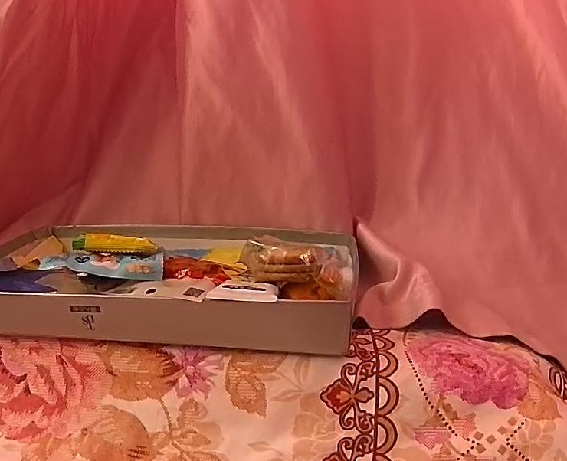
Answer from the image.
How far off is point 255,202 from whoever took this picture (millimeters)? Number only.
608
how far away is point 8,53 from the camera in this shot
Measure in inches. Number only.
21.3
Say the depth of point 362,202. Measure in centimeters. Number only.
62.1
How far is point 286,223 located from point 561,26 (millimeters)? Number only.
385
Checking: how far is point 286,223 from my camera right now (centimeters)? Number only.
60.7
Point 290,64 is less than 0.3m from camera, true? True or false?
False.
